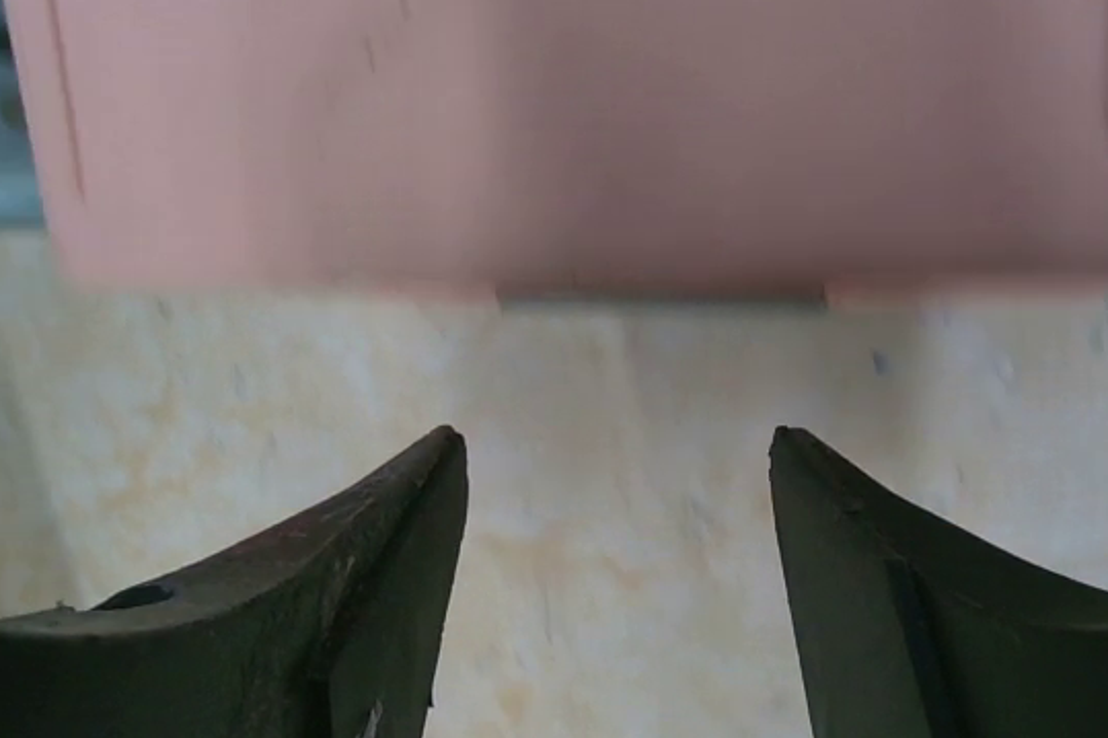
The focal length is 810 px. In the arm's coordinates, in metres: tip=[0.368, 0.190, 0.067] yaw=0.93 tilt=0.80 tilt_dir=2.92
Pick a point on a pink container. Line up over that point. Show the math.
Pink container: pixel (673, 64)
Going straight down, the gripper lands at: (704, 388)
Error right in the picture ≈ 0.016 m, after correcting for the viewing angle (in raw pixels, the point is left of the landing spot)
Error up in the picture ≈ 0.063 m
Picture right, in the arm's axes = (cos(yaw), sin(yaw)) = (cos(0.93), sin(0.93)) = (0.598, 0.802)
Picture up, in the arm's axes = (-sin(yaw), cos(yaw)) = (-0.802, 0.598)
Move = error right × picture right + error up × picture up = 0.016 × (0.598, 0.802) + 0.063 × (-0.802, 0.598) = (-0.041, 0.051) m
New position = tip + move = (0.368, 0.190) + (-0.041, 0.051) = (0.327, 0.241) m
Length of the move = √((-0.041)² + 0.051²) = 0.065 m
Lined up before the move (within 0.02 m)? 0.065 ≥ 0.02, so no
